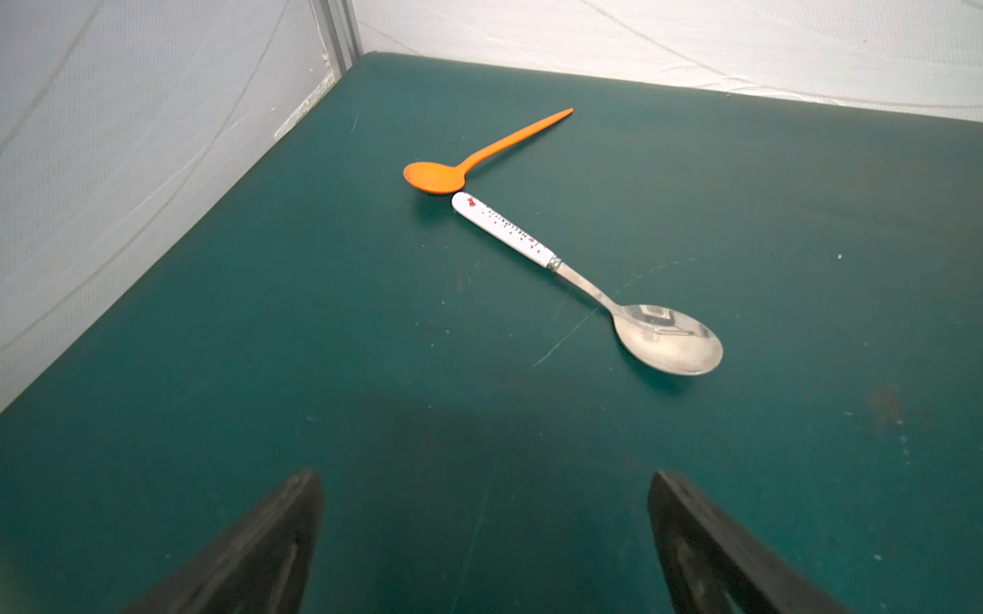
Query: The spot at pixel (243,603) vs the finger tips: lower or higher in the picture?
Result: lower
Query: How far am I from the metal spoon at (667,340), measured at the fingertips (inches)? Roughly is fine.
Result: about 5 inches
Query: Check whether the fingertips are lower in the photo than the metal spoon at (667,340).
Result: yes
